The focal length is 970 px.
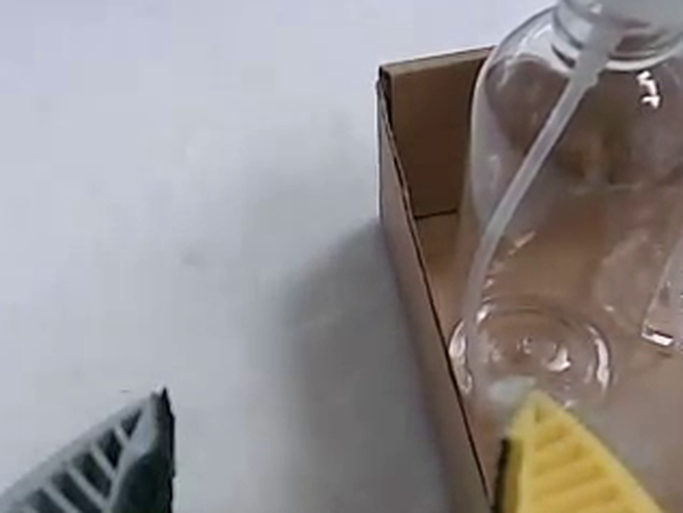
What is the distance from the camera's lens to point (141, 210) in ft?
0.906

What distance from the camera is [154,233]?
270mm

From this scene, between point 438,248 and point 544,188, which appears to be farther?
point 438,248

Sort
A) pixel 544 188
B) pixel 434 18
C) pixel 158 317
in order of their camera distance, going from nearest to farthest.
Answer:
1. pixel 544 188
2. pixel 158 317
3. pixel 434 18

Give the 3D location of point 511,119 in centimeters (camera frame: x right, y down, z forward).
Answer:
(3.1, -2.5, 18.5)

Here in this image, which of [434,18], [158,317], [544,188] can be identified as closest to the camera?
[544,188]

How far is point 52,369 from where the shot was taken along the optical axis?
0.788ft

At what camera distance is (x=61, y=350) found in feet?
0.801

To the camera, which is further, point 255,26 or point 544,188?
point 255,26

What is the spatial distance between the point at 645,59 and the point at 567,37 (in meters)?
0.013

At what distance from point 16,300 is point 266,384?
2.92 inches

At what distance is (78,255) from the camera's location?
0.265 m

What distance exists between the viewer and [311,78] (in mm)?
312

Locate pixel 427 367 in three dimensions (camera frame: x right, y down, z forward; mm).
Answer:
(19, 25, 221)

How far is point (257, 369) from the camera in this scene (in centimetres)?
24.0

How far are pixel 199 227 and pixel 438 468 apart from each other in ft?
0.318

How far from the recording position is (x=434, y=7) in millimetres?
334

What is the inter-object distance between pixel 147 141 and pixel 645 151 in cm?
16.1

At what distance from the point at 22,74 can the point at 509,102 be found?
194 millimetres

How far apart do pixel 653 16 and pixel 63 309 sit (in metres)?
0.161

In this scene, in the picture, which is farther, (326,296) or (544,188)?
(326,296)

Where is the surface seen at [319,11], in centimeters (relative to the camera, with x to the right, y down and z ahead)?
(-0.8, -8.4, 33.5)

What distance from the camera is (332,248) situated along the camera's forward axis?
26.5 cm
